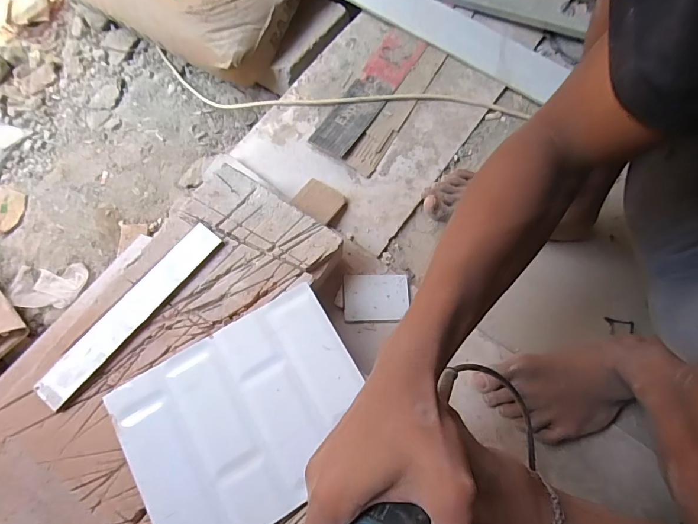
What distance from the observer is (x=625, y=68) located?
0.24 m

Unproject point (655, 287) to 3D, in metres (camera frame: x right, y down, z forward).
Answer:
(0.327, 0.027, 0.430)

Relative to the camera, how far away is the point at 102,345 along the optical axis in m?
0.43

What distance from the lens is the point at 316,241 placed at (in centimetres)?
48.6

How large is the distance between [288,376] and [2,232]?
2.200ft

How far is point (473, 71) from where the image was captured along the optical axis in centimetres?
67.3

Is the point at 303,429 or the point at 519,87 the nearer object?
the point at 303,429

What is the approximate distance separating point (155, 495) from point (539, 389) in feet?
1.45

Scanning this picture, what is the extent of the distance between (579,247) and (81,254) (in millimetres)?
820

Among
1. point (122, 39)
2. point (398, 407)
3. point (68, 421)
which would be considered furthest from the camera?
point (122, 39)

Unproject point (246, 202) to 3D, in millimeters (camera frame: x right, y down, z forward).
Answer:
(-132, -77, 499)

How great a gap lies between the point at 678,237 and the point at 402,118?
39.9 cm

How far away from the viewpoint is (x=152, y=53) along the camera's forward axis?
84.9cm

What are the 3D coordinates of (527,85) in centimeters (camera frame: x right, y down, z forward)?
(30.5, -30.2, 67.7)

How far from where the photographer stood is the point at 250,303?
460 mm

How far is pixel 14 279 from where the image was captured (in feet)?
2.21

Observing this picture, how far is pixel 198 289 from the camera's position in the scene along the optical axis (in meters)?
0.46

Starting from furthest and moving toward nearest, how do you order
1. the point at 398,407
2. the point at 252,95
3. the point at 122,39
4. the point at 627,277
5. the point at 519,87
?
the point at 122,39 > the point at 252,95 > the point at 519,87 > the point at 627,277 > the point at 398,407

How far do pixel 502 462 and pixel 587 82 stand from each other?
0.28 m

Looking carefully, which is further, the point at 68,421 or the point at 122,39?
the point at 122,39

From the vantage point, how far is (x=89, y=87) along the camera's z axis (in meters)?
0.85

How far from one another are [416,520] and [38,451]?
15.76 inches

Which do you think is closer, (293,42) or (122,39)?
(293,42)
